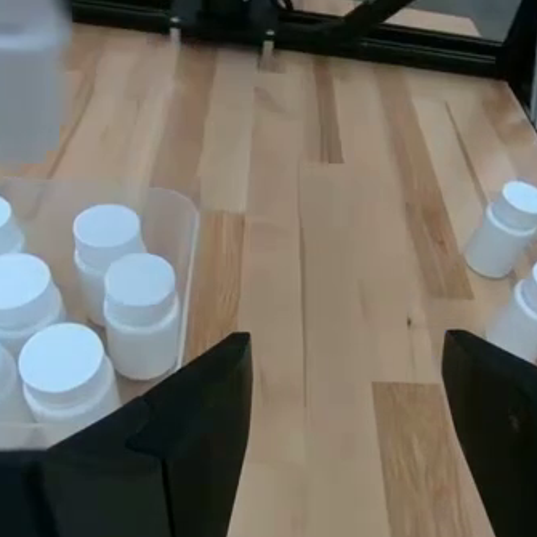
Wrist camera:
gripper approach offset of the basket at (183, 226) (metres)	0.216
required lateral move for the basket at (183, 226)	left
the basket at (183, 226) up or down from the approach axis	down
